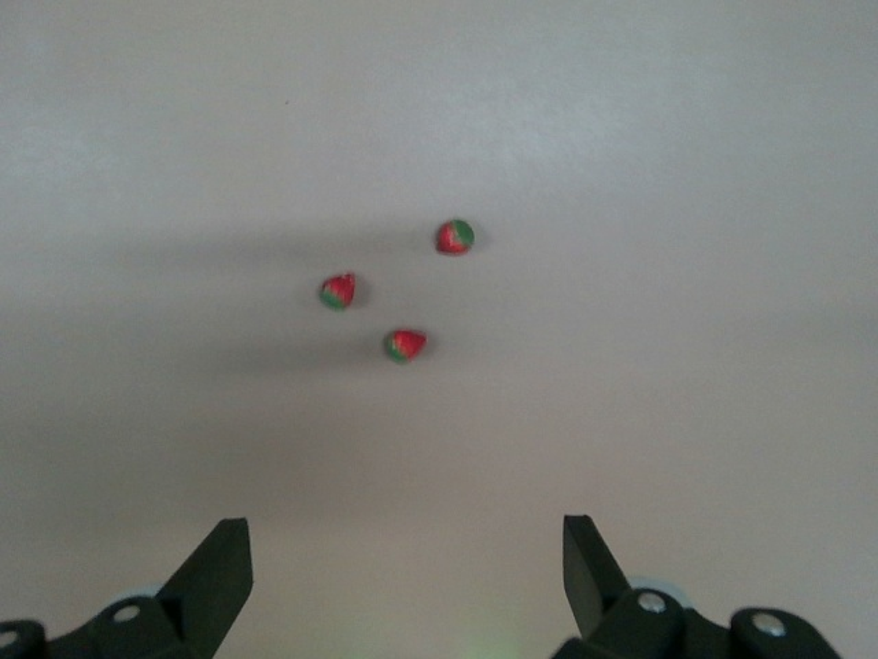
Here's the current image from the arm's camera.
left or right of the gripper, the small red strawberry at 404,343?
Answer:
Left
